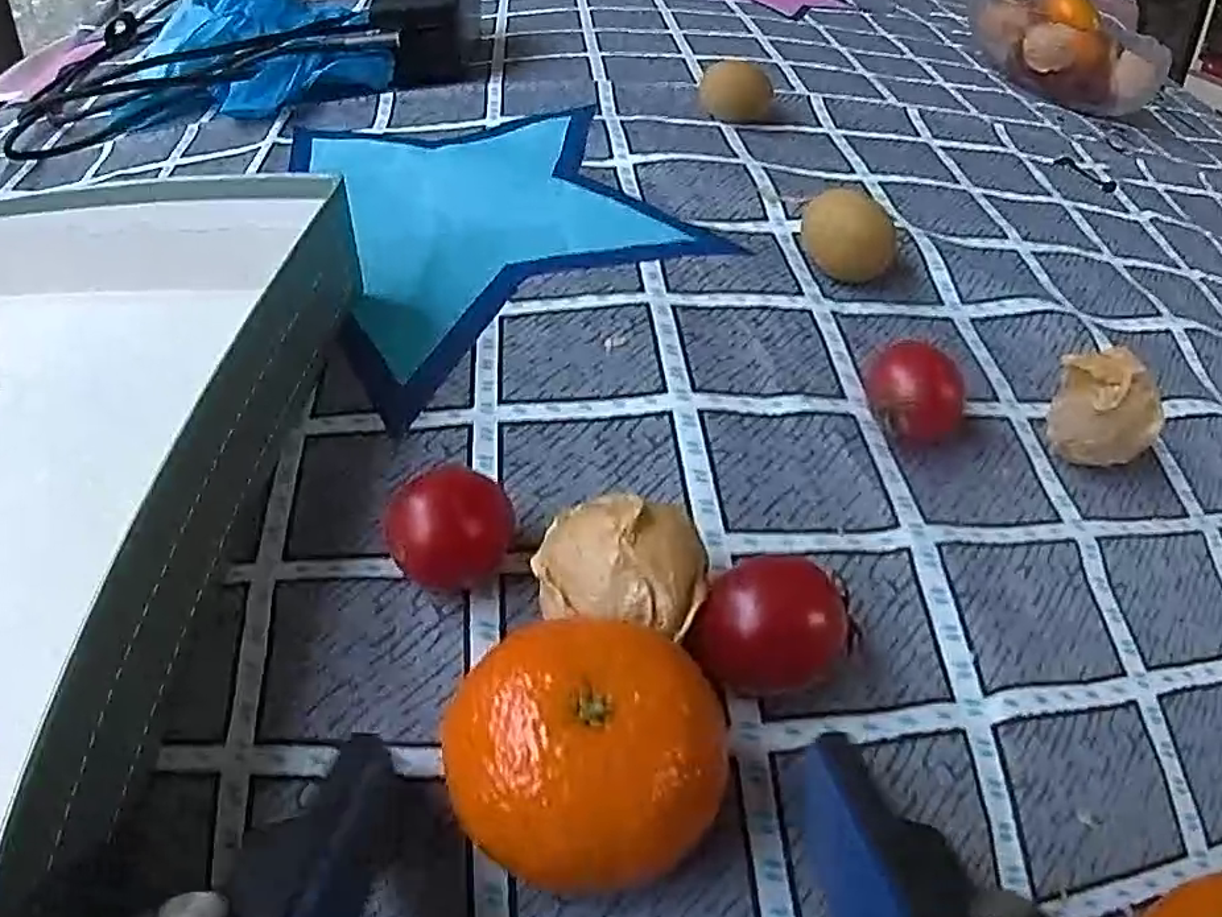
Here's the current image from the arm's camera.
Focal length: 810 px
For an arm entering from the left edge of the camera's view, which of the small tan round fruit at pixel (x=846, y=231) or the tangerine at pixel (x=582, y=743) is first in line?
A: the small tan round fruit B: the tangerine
B

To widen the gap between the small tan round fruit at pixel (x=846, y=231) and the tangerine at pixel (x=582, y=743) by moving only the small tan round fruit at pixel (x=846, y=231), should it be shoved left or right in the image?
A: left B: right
B

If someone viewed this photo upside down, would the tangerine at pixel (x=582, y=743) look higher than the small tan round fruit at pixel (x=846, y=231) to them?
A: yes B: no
A

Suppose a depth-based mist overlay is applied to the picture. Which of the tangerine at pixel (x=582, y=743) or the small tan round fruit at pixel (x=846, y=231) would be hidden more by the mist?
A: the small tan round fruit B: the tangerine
A

